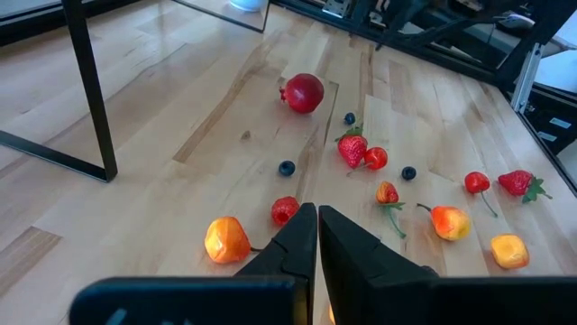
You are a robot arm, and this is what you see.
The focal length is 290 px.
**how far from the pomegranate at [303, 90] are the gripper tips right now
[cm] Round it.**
27 cm

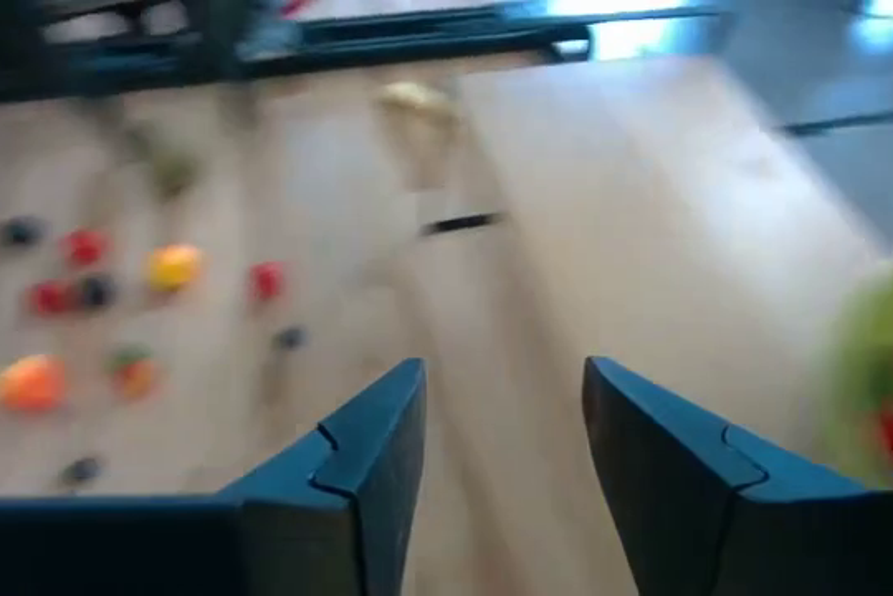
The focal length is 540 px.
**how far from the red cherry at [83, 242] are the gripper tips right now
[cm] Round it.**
43 cm

